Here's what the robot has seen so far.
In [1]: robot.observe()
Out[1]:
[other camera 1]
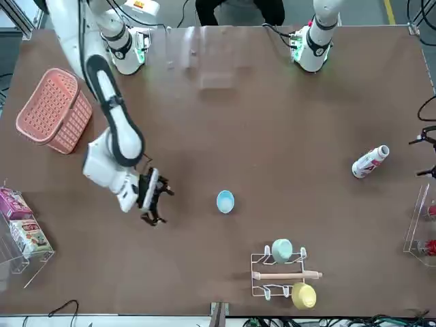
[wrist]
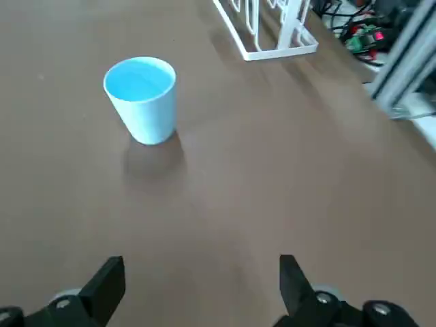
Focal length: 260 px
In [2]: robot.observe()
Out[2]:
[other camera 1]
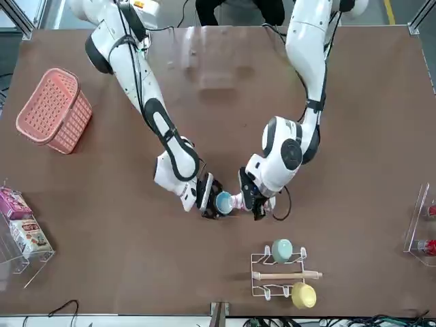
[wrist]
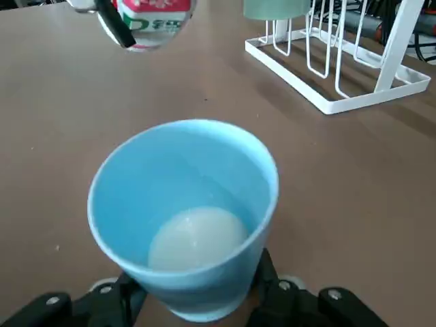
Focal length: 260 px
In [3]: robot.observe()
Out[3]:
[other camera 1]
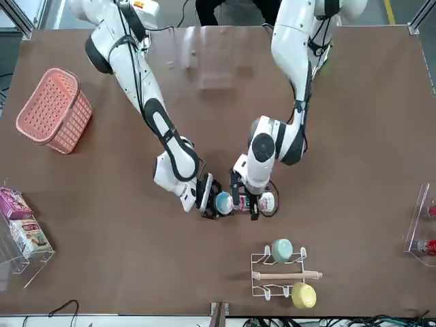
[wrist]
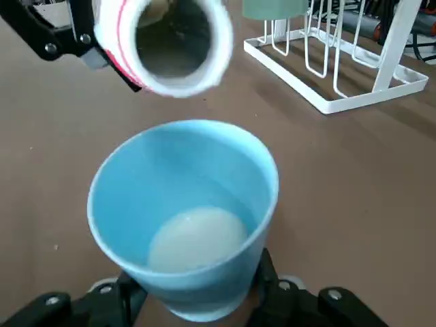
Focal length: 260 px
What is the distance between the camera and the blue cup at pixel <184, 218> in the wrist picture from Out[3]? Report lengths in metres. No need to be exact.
0.16
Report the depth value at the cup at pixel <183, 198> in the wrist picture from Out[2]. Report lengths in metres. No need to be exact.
0.16
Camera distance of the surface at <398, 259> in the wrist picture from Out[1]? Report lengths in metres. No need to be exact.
0.26
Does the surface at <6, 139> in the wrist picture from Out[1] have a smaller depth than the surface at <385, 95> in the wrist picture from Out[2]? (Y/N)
N
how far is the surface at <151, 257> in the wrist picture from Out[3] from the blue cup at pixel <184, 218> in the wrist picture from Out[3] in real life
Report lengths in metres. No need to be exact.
0.03
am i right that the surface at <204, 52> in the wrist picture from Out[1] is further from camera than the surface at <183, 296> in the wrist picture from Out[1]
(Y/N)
Y
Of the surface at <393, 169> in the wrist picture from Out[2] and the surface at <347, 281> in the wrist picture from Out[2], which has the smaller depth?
surface at <347, 281> in the wrist picture from Out[2]
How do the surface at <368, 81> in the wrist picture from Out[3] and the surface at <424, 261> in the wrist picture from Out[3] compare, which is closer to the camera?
surface at <424, 261> in the wrist picture from Out[3]
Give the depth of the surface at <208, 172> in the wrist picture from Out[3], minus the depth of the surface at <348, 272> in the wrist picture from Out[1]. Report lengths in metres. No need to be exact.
-0.11
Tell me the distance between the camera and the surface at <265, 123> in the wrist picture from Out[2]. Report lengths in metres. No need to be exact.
0.27
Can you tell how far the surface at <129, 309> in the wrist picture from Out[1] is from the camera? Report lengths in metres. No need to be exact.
0.23
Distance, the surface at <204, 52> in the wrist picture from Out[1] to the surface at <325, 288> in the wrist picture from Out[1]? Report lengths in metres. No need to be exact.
0.39
